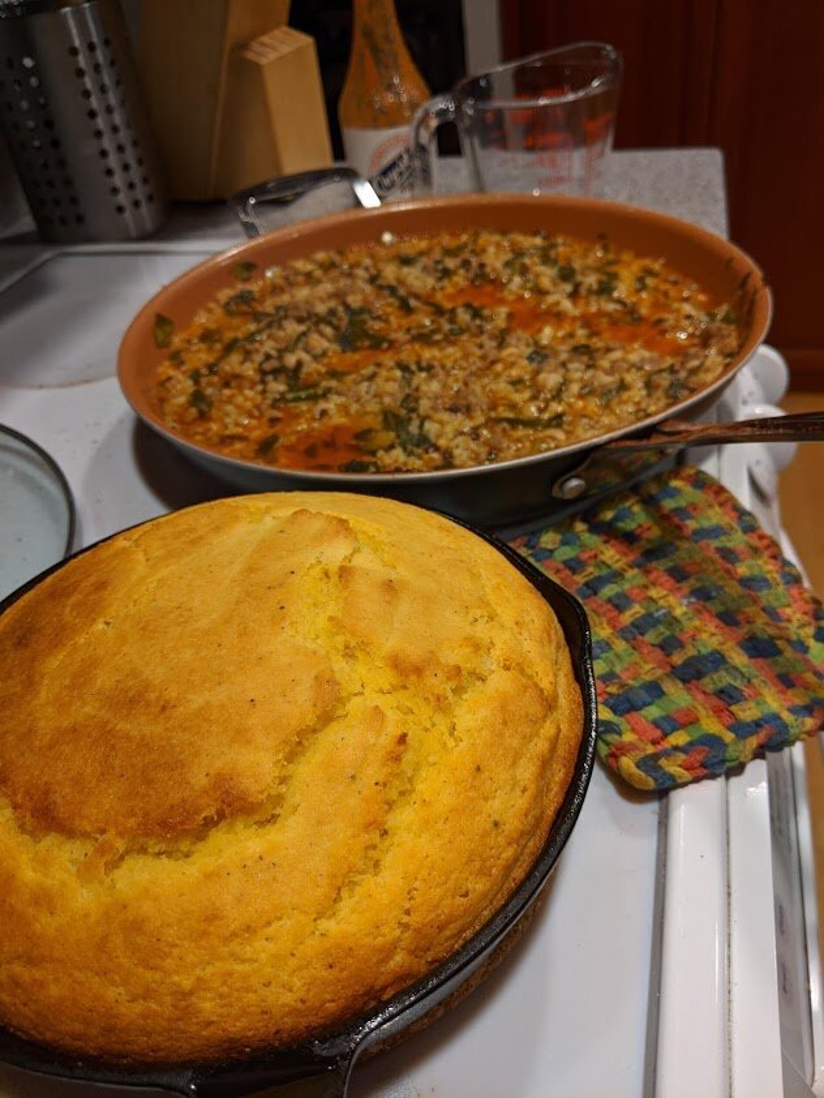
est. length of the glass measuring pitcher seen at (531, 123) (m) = 0.14
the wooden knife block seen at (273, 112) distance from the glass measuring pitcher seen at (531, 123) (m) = 0.19
